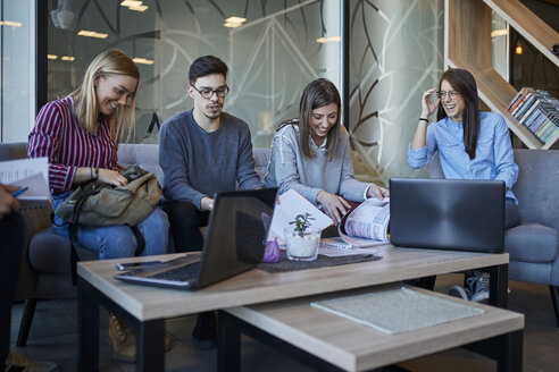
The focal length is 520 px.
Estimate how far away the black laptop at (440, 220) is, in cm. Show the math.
Endpoints: (390, 213), (505, 216)
Actual size ~ 37.6 cm
Size in the image = sqrt((505 - 390)**2 + (216 - 213)**2) = 115 px
Distance = focal length * actual size / size in the image = 520 * 37.6 / 115 = 170.0 cm
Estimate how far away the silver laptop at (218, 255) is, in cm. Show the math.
Endpoints: (152, 286), (276, 188)
Actual size ~ 37.2 cm
Size in the image = sqrt((276 - 152)**2 + (286 - 188)**2) = 158 px
Distance = focal length * actual size / size in the image = 520 * 37.2 / 158 = 122.4 cm
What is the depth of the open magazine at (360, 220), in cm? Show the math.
Endpoints: (323, 239), (389, 239)
Actual size ~ 24.6 cm
Size in the image = 389 - 323 = 66 px
Distance = focal length * actual size / size in the image = 520 * 24.6 / 66 = 193.8 cm
